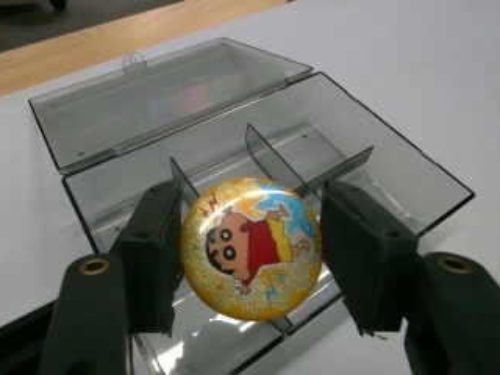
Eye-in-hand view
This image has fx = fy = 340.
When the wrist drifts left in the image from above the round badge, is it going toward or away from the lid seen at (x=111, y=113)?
toward
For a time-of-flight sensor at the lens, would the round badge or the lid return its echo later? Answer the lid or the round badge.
the lid
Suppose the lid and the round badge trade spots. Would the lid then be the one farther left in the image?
no
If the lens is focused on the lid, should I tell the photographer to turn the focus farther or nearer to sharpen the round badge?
nearer
